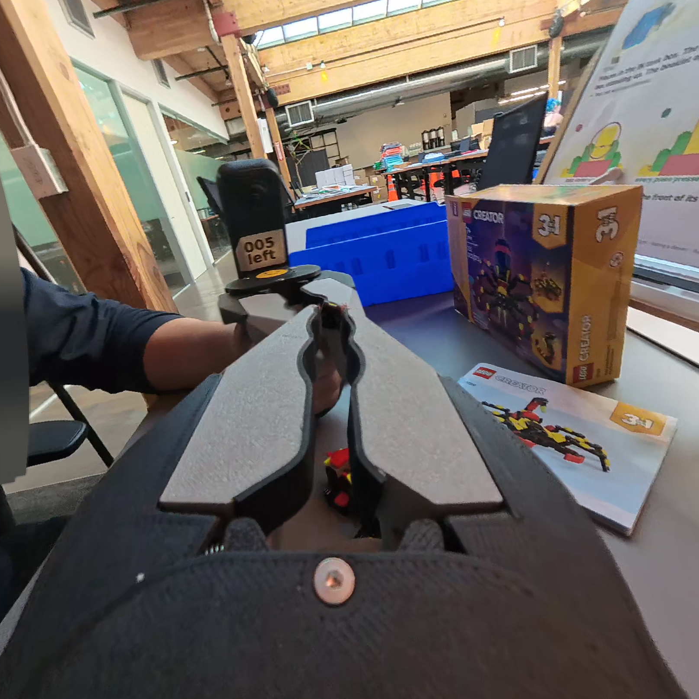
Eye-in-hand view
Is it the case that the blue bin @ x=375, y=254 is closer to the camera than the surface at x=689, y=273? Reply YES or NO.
NO
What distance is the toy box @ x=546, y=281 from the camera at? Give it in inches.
Looks like 10 inches.
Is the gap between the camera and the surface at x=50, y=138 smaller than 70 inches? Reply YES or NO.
YES
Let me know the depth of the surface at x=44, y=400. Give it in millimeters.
Close to 2113 millimeters.
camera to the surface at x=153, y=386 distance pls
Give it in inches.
15 inches, roughly.
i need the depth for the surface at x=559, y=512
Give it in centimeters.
Somewhere near 7 centimeters.
